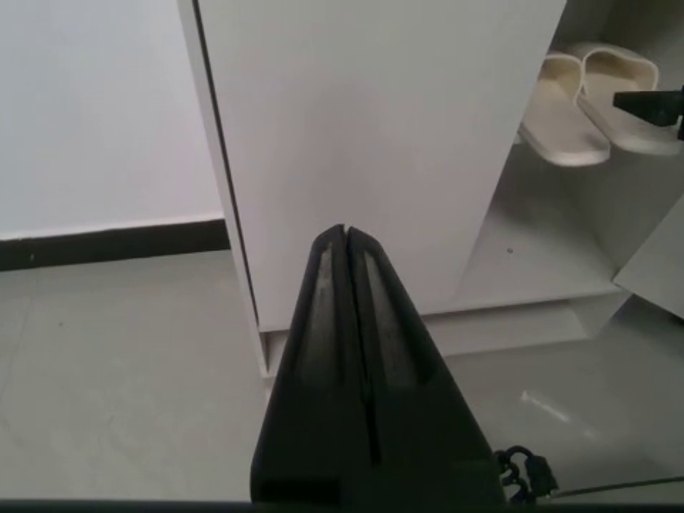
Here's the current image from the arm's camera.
Question: What depth does the camera see the cream slippers @ (594, 106) at? Answer in centimeters. Round it. Tell me briefly.
Answer: 38 centimeters or so.

Question: Find out if the spot at (654, 213) is farther than 68 centimeters from the camera
Answer yes or no.
Answer: no

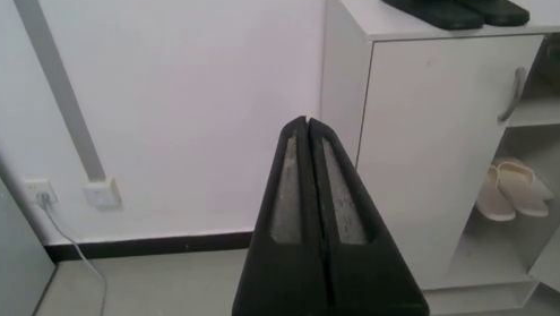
Question: What depth does the camera see the shelf @ (556, 113) at? Answer in centimeters. Round it. Tell me briefly.
Answer: 60 centimeters or so.

Question: Find out if the spot at (372, 56) is farther than 86 centimeters from the camera
Answer yes or no.
Answer: no

